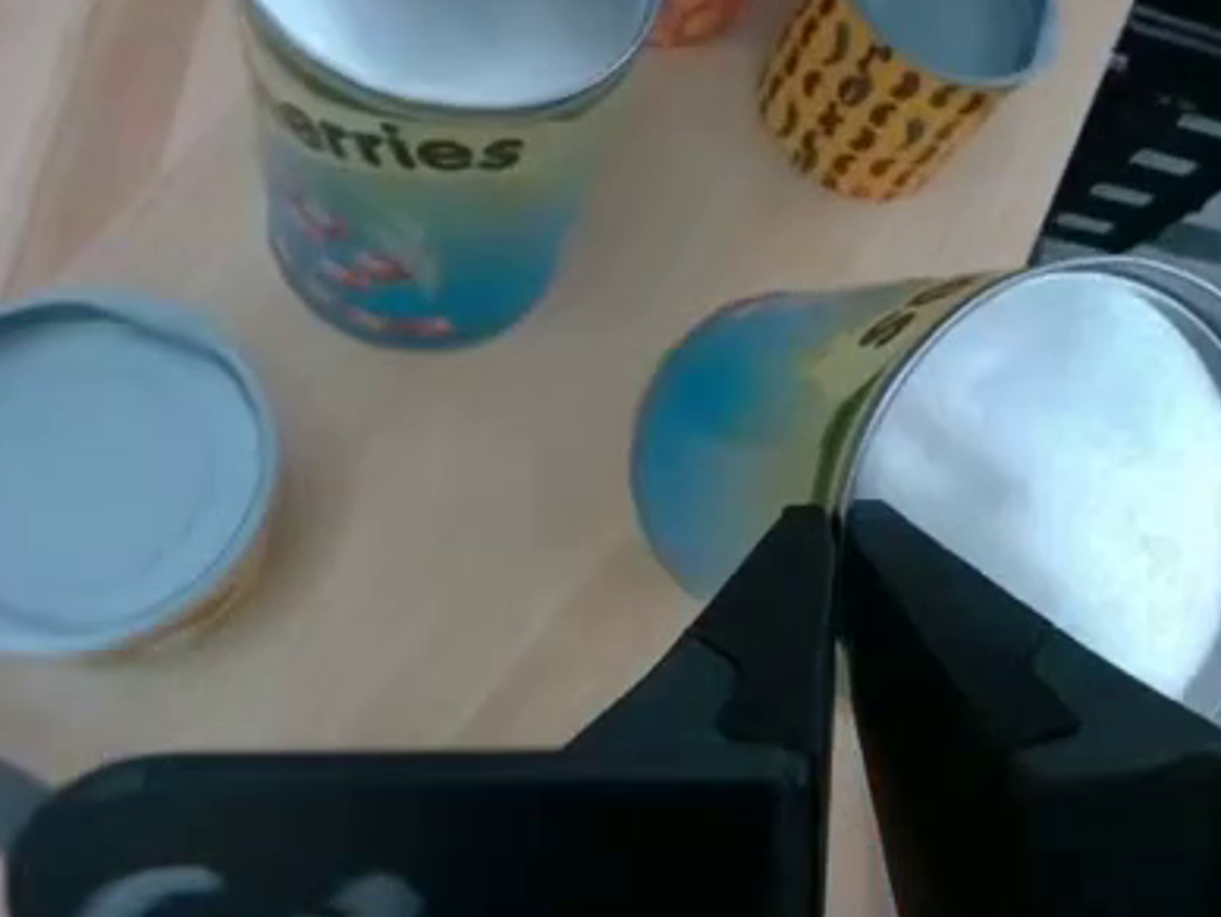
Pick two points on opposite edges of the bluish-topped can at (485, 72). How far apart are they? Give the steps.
True span ≈ 5.5 cm
Endpoints: (252, 72), (623, 72)
Span in the image = 623 − 252 = 371 px
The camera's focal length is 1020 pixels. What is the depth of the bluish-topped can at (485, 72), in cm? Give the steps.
Distance = focal length × true span / span in the image = 1020 × 5.5 / 371 = 15.1 cm
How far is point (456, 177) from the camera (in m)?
0.159
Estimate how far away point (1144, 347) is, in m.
0.133
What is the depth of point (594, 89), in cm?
15.1
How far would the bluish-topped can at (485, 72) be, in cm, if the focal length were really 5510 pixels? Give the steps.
Distance = focal length × true span / span in the image = 5510 × 5.5 / 371 = 81.7 cm
